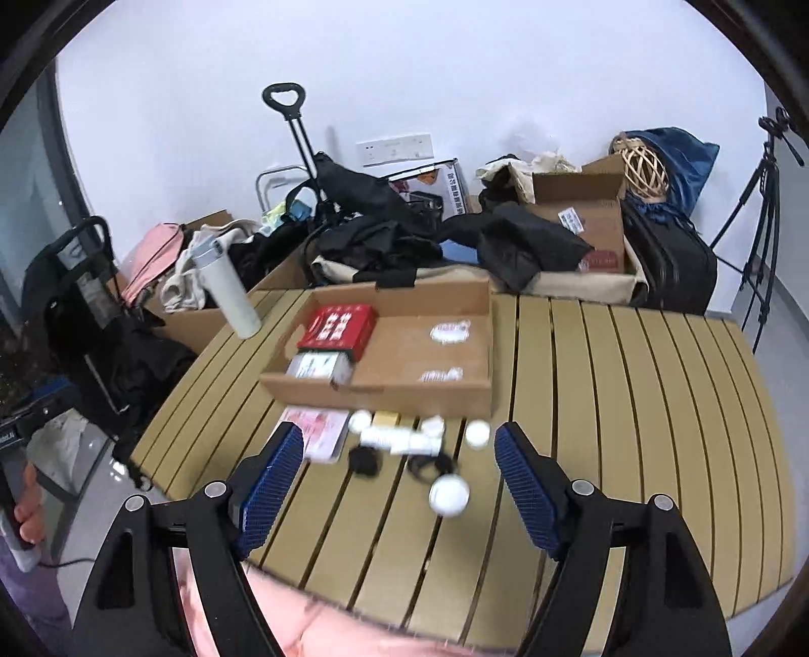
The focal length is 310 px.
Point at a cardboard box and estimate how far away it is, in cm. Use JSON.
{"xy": [411, 373], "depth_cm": 44.5}
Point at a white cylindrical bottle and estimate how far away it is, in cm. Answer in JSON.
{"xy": [220, 279], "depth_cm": 51.2}
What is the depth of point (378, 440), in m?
0.351
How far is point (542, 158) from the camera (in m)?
0.674
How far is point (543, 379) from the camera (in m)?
0.394
